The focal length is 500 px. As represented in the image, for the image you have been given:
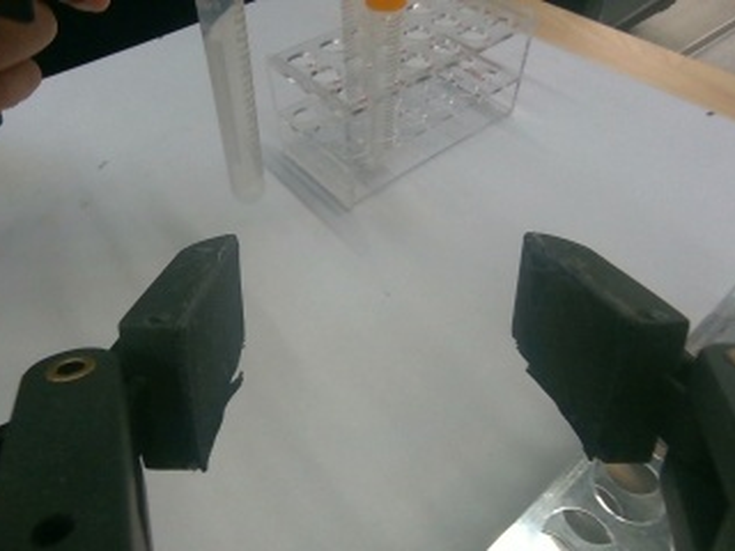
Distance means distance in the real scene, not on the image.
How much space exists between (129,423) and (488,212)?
281mm

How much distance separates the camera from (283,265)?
292 mm

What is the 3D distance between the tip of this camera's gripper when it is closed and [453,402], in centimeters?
14.2

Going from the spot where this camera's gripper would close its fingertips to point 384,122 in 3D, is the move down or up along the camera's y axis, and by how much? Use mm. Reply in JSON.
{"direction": "up", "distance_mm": 97}

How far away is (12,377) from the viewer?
24.9cm

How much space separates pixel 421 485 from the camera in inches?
8.50

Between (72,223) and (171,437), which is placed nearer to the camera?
(171,437)

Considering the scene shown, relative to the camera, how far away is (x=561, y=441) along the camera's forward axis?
22.7cm

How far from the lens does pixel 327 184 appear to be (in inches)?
13.04

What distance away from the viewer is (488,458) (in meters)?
0.223

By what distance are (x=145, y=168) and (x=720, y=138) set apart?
0.401 meters

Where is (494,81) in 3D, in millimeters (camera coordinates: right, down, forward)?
(88, -135, 350)

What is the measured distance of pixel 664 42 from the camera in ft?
5.895

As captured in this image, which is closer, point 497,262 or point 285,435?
point 285,435

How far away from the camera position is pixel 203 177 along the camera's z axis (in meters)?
0.340

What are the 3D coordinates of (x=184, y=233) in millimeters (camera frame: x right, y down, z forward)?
(-115, -27, 309)

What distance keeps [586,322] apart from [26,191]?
0.379 meters

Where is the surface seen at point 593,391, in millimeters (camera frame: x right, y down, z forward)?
(36, 18, 80)

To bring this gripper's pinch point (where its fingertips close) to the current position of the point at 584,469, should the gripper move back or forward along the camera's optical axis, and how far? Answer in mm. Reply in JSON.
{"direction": "forward", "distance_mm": 34}

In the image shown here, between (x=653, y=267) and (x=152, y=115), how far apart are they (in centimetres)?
36.6

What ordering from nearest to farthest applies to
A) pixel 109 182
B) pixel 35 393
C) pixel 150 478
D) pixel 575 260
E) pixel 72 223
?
pixel 35 393, pixel 575 260, pixel 150 478, pixel 72 223, pixel 109 182

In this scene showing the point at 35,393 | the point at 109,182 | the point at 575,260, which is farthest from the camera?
the point at 109,182

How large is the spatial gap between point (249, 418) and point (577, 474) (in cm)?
14.7

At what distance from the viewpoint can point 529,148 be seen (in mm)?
351

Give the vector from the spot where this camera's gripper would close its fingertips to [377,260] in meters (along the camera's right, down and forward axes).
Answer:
(0.002, -0.015, 0.180)

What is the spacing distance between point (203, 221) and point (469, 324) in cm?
17.7
